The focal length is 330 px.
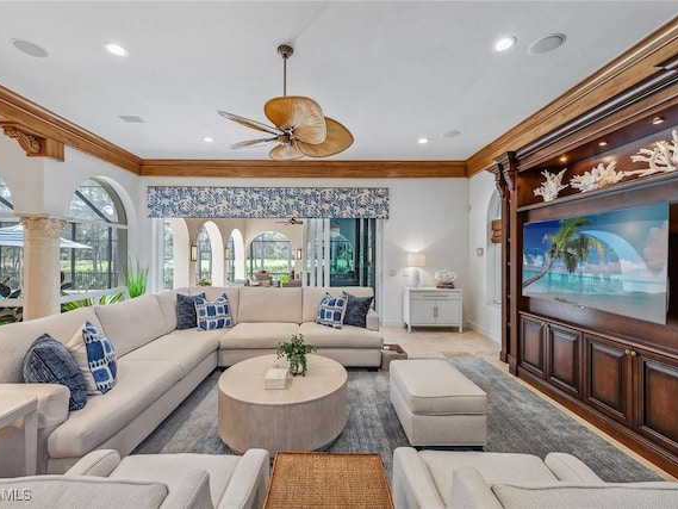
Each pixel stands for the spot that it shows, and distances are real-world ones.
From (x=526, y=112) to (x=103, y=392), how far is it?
15.5 feet

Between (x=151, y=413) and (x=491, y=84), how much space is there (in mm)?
3967

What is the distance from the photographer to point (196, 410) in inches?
111

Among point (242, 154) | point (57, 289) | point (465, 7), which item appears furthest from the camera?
point (242, 154)

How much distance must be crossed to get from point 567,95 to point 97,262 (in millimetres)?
6523

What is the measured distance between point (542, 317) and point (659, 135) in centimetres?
179

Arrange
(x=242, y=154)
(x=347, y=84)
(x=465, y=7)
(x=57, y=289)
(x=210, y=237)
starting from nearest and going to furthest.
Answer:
(x=465, y=7), (x=347, y=84), (x=57, y=289), (x=242, y=154), (x=210, y=237)

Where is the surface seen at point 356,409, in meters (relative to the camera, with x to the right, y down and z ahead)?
(0.15, 1.33, 2.88)

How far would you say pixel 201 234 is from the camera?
8.86 meters

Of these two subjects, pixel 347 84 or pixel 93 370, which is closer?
pixel 93 370

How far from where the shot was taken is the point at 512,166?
12.4 ft

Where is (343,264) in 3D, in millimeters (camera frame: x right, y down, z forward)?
(84, 185, 6431)

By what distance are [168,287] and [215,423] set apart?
5049 millimetres

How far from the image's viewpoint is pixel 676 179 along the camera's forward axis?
7.64 feet

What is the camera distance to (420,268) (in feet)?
19.8

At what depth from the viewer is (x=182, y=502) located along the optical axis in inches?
29.2

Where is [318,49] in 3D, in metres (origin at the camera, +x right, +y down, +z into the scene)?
(-0.16, -1.58, 2.56)

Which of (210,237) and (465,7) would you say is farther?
(210,237)

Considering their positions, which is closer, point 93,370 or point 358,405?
point 93,370

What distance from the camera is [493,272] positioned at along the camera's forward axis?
5.45 m

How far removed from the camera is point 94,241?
508 cm

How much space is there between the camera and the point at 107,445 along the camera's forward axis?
1.93 metres

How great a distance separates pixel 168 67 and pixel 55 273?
2958 mm
